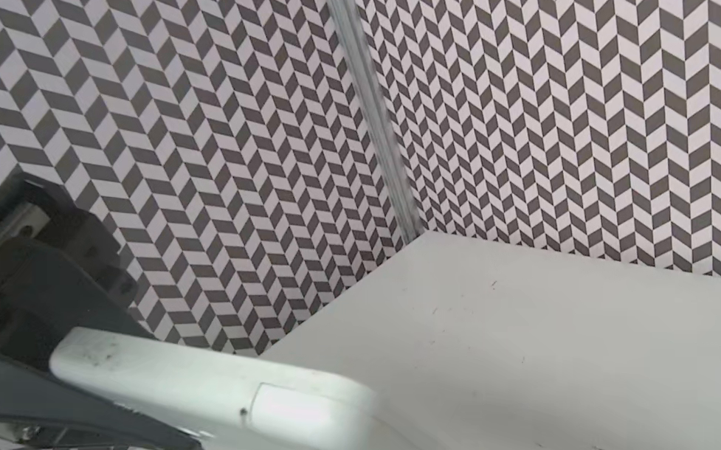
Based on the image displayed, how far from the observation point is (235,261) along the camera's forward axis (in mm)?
812

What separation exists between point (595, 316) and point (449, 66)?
1.300 feet

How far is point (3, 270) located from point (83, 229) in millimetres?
41

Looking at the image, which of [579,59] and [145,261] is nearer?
[579,59]

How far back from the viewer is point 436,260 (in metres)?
0.830

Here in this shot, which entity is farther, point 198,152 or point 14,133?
point 198,152

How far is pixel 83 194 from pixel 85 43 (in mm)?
165

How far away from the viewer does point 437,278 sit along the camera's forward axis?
0.771 m

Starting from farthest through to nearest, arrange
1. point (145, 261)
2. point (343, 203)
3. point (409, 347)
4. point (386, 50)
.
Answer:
point (343, 203), point (386, 50), point (145, 261), point (409, 347)

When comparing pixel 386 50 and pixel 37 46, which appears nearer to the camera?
pixel 37 46

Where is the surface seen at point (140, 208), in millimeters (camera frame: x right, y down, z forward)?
(-270, -18, 732)

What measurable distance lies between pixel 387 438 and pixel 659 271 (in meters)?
0.594

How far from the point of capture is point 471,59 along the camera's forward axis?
0.683 m

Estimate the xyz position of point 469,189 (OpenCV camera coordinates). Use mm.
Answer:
(188, -53, 805)

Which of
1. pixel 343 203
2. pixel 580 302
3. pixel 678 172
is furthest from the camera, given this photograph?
pixel 343 203

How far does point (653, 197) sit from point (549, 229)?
0.178 m

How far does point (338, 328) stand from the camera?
75.3 cm

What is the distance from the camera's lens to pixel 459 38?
26.94 inches

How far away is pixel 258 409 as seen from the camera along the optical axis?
0.406 ft

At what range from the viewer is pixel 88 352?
0.579 feet

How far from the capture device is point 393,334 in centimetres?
68.4

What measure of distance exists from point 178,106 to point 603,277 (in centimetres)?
60.9

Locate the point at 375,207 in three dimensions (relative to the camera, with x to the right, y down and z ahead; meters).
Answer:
(0.040, -0.028, 0.952)
